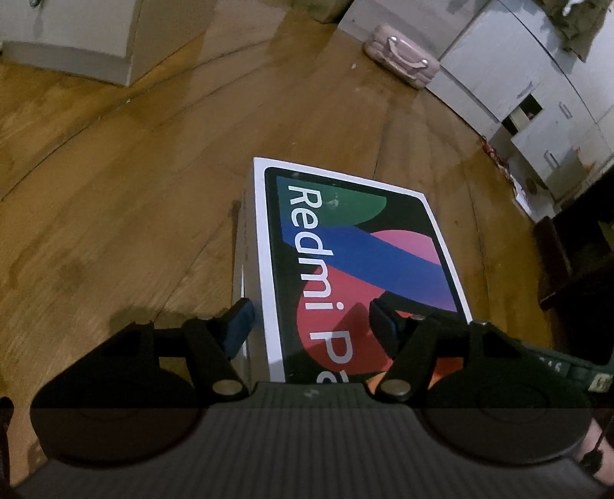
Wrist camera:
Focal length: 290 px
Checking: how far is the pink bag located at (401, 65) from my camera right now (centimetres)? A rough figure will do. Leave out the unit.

81

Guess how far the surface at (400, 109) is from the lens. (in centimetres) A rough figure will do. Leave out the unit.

68

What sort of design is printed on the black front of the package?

Colorful curved shapes and white lettering

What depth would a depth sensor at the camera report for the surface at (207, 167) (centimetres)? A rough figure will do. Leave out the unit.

27

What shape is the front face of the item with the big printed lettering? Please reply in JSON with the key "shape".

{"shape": "rectangular"}

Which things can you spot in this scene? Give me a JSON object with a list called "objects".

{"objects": ["Redmi box", "black gripper fingers", "wooden floor", "pink bag", "white cabinets"]}

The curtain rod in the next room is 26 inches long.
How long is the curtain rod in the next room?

The curtain rod is 26 inches long.

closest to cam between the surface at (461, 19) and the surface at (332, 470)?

surface at (332, 470)

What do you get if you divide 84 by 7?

Dividing 84 by 7 gives 12.

